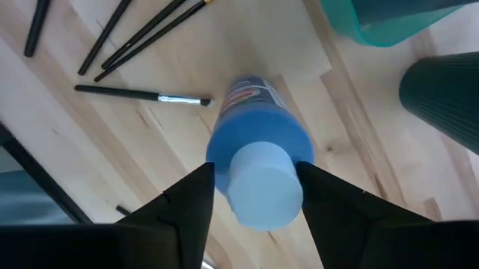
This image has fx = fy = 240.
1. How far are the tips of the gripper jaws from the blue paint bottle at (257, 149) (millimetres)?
18
